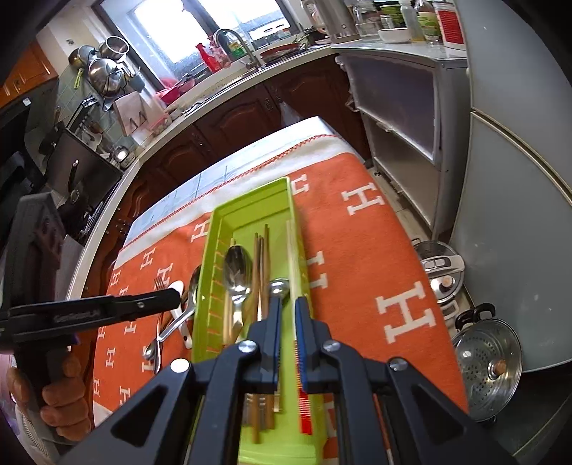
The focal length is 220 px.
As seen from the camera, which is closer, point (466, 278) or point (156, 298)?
point (156, 298)

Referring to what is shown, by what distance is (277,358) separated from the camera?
7.6cm

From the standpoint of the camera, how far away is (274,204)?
0.962 feet

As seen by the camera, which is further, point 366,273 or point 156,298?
point 366,273

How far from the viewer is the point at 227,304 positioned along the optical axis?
23.6 centimetres

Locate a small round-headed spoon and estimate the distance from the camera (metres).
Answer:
[280,288], 0.226 metres

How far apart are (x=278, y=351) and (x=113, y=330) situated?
18.88 inches

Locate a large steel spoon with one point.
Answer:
(237, 268)

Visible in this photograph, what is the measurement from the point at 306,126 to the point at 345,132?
27.12 inches

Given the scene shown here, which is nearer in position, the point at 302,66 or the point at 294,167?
the point at 294,167

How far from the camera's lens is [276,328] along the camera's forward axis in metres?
0.091

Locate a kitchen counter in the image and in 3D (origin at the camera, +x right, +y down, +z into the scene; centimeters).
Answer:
(255, 78), at (-13.5, -72.1, 73.1)

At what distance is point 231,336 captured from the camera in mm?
212

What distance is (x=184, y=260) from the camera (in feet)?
1.126

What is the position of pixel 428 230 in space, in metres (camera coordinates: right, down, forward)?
(0.609, -0.069, 0.797)

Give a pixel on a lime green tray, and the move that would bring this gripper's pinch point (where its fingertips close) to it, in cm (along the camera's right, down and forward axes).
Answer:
(218, 229), offset (-9.5, -6.0, 15.9)

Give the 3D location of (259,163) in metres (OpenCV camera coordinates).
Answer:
(-0.056, -0.168, 0.419)

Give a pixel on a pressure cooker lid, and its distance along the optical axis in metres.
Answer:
[442,268], 0.613 metres

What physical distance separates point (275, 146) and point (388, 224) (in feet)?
1.048

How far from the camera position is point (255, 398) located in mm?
170

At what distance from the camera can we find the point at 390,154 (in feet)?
2.692

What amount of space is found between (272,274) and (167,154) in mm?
1003

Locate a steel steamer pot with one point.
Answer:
(488,361)
